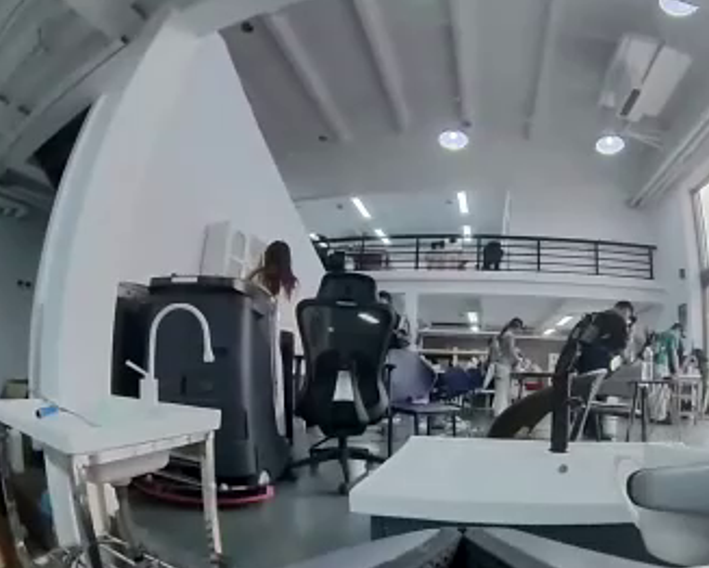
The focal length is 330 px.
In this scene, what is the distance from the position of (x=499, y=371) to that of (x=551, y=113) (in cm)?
490.7

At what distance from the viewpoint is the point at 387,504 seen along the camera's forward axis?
1.141ft

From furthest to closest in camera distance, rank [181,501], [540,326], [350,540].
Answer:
[540,326] → [181,501] → [350,540]

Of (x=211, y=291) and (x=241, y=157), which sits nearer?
(x=211, y=291)

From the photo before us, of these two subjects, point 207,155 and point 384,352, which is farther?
point 207,155

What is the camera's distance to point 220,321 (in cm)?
150.4

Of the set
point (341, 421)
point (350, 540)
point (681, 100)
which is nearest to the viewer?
point (350, 540)

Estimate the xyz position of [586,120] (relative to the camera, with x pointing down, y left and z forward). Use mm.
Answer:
(-3390, -4020, 5113)

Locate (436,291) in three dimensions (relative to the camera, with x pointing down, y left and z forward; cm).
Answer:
(11.4, -156.4, 627.4)

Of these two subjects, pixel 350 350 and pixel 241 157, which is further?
pixel 241 157

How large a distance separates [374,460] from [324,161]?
674.6 cm

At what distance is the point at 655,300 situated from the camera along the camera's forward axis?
460.1 centimetres

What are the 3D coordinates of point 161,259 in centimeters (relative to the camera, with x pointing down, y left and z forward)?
(-23.6, 147.1, 254.8)

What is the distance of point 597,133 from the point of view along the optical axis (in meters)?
5.238

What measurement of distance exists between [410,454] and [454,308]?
619.4 cm

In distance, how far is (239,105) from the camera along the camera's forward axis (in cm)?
344.4

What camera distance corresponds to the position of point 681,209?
4.072 metres

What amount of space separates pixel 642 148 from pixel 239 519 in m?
8.112

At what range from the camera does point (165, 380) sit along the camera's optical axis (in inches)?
56.12

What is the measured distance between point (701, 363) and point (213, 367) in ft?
20.065

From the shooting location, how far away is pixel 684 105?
11.481ft

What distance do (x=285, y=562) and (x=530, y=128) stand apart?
7.236m

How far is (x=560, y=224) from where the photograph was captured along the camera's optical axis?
583.3 centimetres
